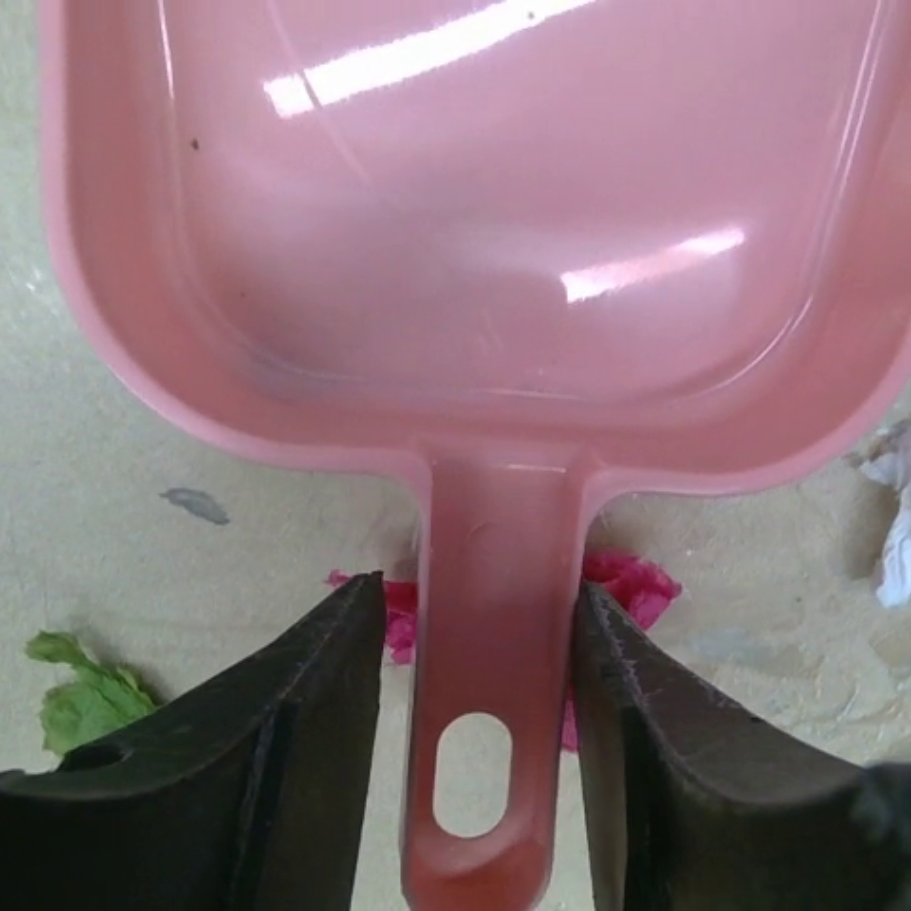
Which word, left or right, makes 'the green scrap @ x=95, y=703 is not to the ___ of the gripper' true from the camera's view? Format: JSON

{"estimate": "right"}

A person faces the camera. To push the green scrap @ x=95, y=703 toward the pink dustpan @ x=503, y=251, which way should they slide it, their right or left? Format: JSON

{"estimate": "left"}

